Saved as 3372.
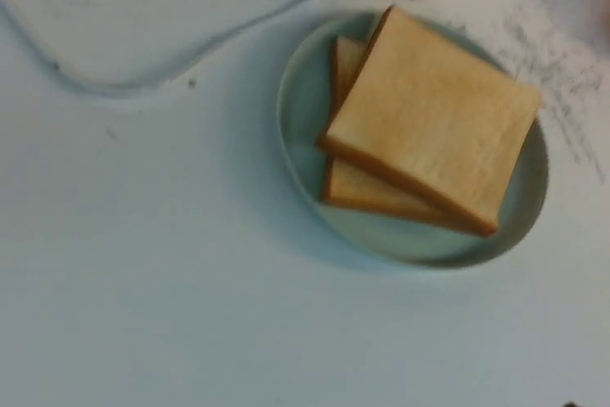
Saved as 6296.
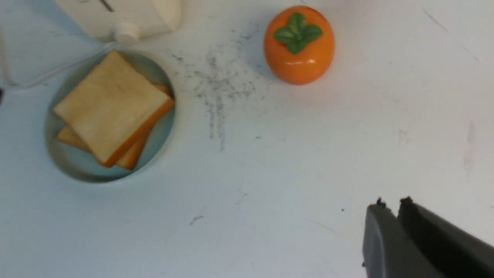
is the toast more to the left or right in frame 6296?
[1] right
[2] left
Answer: 2
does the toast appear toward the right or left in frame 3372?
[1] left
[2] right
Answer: 2
